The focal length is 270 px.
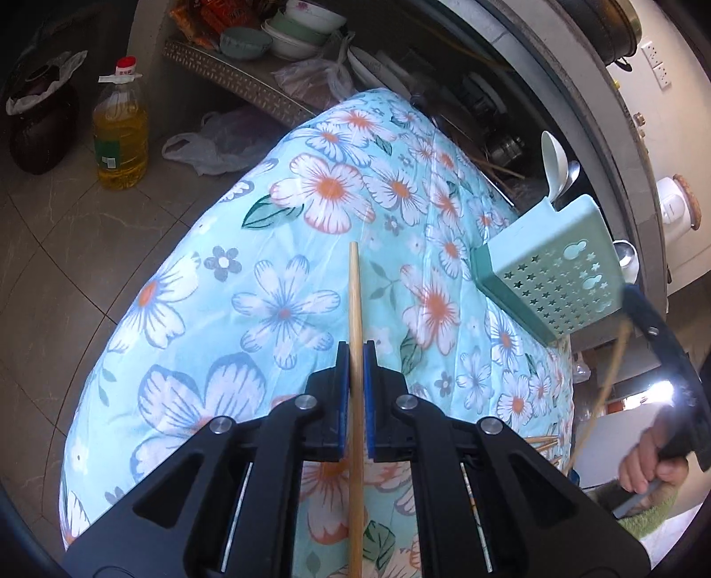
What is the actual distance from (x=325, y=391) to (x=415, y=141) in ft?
0.946

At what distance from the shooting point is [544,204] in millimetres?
206

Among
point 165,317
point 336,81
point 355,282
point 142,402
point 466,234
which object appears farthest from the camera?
point 336,81

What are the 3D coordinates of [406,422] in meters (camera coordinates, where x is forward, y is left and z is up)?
(0.070, -0.014, -0.040)

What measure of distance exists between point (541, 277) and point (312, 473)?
0.832ft

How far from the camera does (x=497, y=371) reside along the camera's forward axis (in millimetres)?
208

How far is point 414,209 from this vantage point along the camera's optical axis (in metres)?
0.215

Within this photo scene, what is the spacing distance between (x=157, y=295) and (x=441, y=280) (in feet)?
0.614

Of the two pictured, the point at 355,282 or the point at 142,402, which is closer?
the point at 142,402

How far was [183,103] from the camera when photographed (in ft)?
1.789

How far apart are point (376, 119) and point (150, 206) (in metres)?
0.611

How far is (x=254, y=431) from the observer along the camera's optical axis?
0.224 feet

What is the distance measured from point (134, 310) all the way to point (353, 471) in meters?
0.120

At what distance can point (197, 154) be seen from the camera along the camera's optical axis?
610 mm

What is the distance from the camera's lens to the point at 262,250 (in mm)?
128

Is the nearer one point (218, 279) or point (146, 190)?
point (218, 279)

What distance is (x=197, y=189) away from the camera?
24.26 inches

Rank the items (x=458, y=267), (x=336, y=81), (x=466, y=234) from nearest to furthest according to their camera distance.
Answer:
(x=458, y=267)
(x=466, y=234)
(x=336, y=81)

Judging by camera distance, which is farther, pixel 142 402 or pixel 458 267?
pixel 458 267

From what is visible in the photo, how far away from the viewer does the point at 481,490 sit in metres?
0.051

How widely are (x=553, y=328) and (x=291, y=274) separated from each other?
1.059 ft

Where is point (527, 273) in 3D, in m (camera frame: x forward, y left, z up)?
(0.226, -0.163, 0.009)

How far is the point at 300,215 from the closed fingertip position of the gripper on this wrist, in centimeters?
7.9

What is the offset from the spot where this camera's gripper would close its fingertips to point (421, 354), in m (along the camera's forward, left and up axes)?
(0.028, -0.040, -0.009)

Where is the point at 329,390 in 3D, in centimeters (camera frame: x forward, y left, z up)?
(8.6, 0.9, -3.6)

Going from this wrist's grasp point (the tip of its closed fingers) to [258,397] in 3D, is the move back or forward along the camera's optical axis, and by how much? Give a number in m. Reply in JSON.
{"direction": "back", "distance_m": 0.031}

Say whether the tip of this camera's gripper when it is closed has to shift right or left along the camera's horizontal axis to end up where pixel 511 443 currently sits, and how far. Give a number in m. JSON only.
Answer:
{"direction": "right", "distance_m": 0.041}
